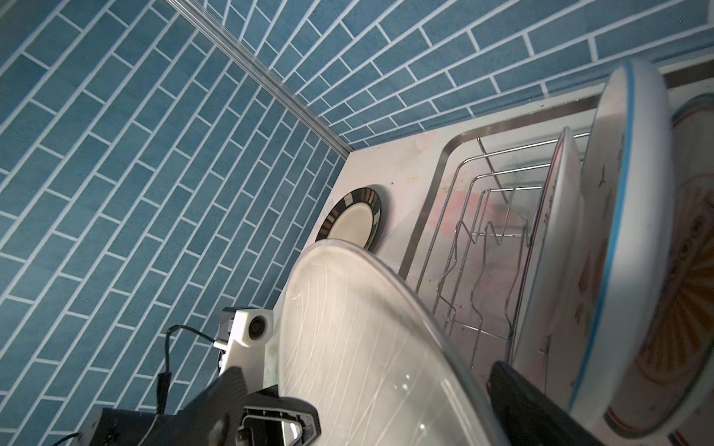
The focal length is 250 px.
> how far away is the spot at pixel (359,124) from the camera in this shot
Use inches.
27.7
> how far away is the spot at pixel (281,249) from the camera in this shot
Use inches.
29.9
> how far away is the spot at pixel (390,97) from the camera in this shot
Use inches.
22.1
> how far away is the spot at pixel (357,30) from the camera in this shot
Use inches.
17.8
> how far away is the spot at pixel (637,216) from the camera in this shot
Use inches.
3.3
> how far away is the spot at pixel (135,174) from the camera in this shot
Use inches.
21.7
